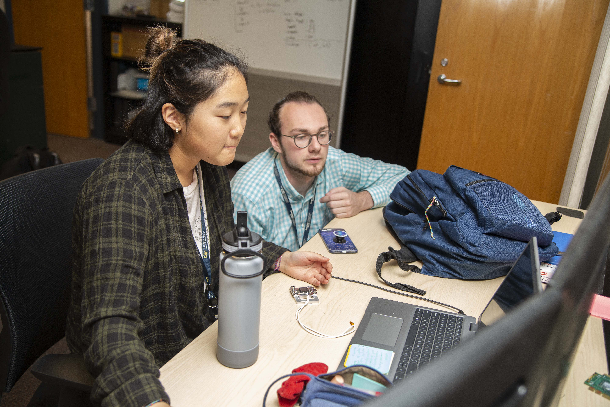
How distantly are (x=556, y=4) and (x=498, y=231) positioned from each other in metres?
2.24

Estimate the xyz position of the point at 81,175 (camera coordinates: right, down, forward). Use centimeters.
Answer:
(-57, -7, 114)

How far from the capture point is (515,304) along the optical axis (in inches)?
26.7

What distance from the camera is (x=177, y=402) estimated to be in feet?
2.43

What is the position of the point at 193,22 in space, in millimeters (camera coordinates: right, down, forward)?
(-948, -1541, 3785)

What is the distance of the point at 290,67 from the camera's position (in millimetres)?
3559

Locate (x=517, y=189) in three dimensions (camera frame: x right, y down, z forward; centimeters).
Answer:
(150, -10, 313)

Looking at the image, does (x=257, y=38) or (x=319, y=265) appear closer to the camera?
(x=319, y=265)

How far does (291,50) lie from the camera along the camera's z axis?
3521mm

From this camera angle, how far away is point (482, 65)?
9.66 ft

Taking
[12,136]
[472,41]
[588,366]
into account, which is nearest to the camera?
[588,366]

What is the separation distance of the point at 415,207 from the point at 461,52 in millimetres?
2031

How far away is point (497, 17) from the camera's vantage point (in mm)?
2844

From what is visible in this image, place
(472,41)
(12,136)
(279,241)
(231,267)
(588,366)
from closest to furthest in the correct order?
(231,267) → (588,366) → (279,241) → (472,41) → (12,136)

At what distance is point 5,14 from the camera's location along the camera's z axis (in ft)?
12.7

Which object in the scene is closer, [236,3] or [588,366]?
[588,366]

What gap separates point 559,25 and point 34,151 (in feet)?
10.5

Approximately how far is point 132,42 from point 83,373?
4013mm

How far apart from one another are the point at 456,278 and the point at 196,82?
2.75 ft

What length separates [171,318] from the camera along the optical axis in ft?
3.45

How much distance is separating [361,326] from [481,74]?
2523mm

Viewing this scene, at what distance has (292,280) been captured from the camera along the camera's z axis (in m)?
1.14

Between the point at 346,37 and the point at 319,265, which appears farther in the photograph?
the point at 346,37
